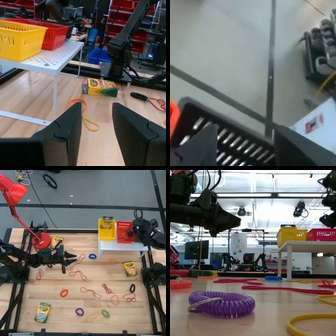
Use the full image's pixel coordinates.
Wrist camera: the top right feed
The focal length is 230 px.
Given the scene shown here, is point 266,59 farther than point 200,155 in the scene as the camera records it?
Yes

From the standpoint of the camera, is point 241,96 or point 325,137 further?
point 241,96

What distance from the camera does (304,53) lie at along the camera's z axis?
298.7 centimetres

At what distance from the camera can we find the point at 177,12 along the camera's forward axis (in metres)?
1.92

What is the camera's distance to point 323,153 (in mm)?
76

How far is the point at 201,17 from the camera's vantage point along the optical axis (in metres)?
2.09

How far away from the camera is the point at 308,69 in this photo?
8.717 feet

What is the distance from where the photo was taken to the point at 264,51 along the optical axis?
2424mm

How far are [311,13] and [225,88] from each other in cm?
309.0

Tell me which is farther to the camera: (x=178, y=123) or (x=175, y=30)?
(x=175, y=30)

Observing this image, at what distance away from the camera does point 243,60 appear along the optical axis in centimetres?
208.1

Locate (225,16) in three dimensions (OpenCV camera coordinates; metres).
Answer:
(-0.290, -0.694, 2.364)

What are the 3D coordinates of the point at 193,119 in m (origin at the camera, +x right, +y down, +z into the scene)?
(-0.044, 0.027, 0.162)

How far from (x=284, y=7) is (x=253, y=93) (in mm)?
2163

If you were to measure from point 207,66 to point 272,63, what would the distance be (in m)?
0.83

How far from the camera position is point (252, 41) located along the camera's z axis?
7.827ft

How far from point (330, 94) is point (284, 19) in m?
1.28
